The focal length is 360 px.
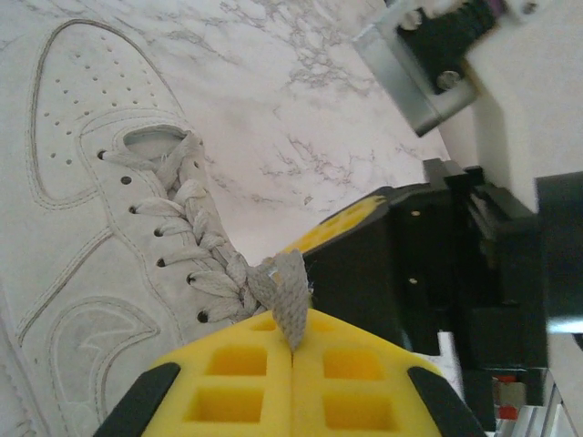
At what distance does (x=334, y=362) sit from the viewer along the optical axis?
73 mm

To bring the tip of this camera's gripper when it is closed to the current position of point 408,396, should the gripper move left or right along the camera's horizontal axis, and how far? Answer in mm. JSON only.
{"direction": "right", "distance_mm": 18}

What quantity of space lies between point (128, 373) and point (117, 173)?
0.238 feet

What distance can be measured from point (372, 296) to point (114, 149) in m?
0.112

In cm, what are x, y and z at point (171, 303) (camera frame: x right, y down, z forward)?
(-3.8, 2.8, 11.4)

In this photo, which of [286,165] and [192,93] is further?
[286,165]

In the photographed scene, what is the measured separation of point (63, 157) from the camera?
5.37 inches

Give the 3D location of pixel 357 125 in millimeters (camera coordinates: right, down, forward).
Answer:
(81, -110, 428)

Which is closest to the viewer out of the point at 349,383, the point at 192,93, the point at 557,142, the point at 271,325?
the point at 349,383

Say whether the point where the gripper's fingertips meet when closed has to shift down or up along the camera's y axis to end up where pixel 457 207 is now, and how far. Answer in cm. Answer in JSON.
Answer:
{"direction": "up", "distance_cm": 3.3}

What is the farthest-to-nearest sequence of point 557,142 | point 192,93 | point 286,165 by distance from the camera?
point 557,142, point 286,165, point 192,93

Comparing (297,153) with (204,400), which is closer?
(204,400)

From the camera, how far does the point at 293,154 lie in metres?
0.324

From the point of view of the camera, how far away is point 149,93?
164 mm

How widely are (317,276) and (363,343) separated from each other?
0.197ft

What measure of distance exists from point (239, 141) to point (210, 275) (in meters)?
0.185

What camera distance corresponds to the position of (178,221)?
0.132 metres

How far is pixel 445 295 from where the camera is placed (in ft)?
0.412

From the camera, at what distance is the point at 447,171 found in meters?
0.145

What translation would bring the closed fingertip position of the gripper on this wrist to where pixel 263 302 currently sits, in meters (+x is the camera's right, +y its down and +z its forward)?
(-0.010, -0.001, 0.025)

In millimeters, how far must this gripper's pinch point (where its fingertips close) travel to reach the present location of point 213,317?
28

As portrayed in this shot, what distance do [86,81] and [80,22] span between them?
0.039 m

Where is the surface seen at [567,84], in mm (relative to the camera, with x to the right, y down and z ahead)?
(432, -207, 549)

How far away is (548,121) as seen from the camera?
0.570 metres

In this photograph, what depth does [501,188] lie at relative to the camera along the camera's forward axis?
0.383ft

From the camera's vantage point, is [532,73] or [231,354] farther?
[532,73]

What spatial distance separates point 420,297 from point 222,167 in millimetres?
177
